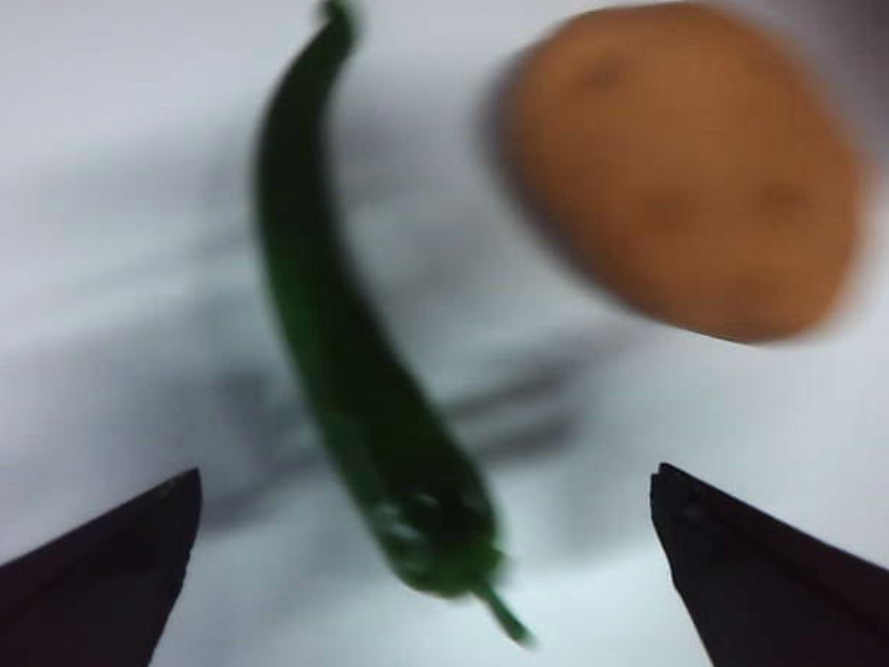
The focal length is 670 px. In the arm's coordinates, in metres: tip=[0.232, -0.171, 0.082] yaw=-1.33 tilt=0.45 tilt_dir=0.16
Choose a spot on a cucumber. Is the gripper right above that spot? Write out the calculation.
Cucumber: pixel (368, 390)
Spot straight below the gripper: (425, 479)
Offset right in the image ≈ -0.013 m
Offset up in the image ≈ 0.021 m
Image right, in the arm's axes = (cos(yaw), sin(yaw)) = (cos(-1.33), sin(-1.33)) = (0.238, -0.971)
Image up, in the arm's axes = (-sin(yaw), cos(yaw)) = (0.971, 0.238)
Move = offset right × image right + offset up × image up = -0.013 × (0.238, -0.971) + 0.021 × (0.971, 0.238) = (0.017, 0.018) m
New position = tip + move = (0.232, -0.171) + (0.017, 0.018) = (0.249, -0.153) m
Length of the move = √(0.017² + 0.018²) = 0.025 m
Lined up (within 0.02 m)? 0.025 ≥ 0.02, so no
